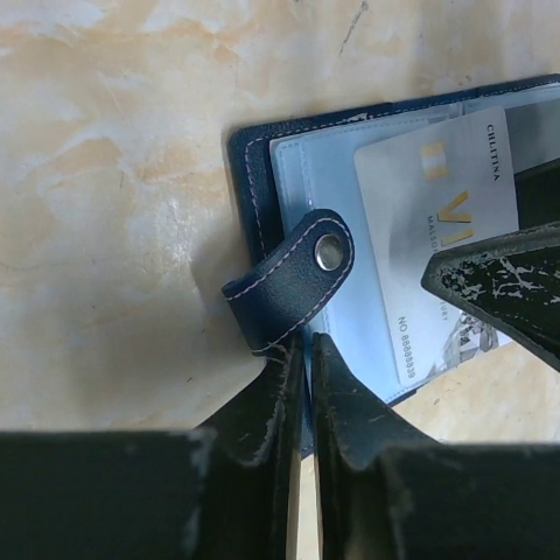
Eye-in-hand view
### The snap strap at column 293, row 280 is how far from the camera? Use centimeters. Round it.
around 13 centimeters

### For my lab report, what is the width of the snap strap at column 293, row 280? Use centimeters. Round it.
around 2 centimeters

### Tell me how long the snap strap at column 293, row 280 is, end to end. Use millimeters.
around 38 millimeters

